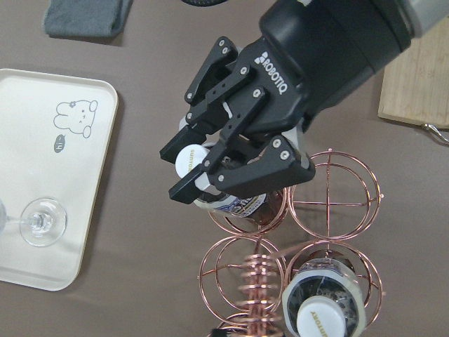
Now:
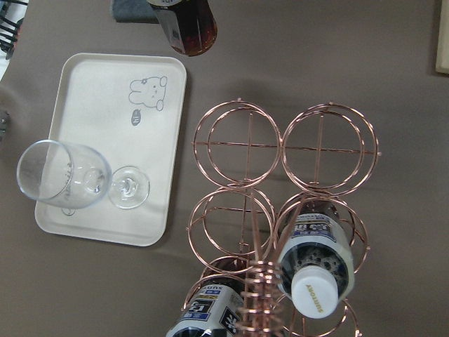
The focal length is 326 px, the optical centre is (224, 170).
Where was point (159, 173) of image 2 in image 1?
[79, 208]
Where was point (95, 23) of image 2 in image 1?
[25, 37]
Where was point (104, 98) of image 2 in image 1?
[25, 120]
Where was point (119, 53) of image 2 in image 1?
[48, 72]
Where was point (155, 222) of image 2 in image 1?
[69, 263]
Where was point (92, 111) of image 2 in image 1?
[12, 133]
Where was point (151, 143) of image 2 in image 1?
[73, 173]
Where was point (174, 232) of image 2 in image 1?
[89, 275]
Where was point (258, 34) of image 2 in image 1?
[198, 63]
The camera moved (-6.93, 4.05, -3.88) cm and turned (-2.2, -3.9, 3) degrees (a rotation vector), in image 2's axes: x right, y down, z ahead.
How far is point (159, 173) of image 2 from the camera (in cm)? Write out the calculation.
Same point in image 1: (79, 208)
Lens distortion: small
Corrected for the turn = (79, 208) rotated by (2.2, 3.9, -3) degrees = (107, 201)
Shift in x = 107 − 159 = -52 px
Pixels from centre = 107 − 224 = -117 px
Depth = (focal length × move right − pixels from centre × move ahead) / shift = (326 × (-6.93) − (-117) × (-3.88)) / (-52) = (-2259.18 − 453.96) / (-52) = -2713.14 / (-52) = 52.2 cm
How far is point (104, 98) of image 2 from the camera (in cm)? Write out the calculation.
Same point in image 1: (25, 120)
Lens distortion: small
Corrected for the turn = (25, 120) rotated by (2.2, 3.9, -3) degrees = (51, 119)
Shift in x = 51 − 104 = -53 px
Pixels from centre = 51 − 224 = -173 px
Depth = (focal length × move right − pixels from centre × move ahead) / shift = (326 × (-6.93) − (-173) × (-3.88)) / (-53) = (-2259.18 − 671.24) / (-53) = -2930.42 / (-53) = 55.3 cm
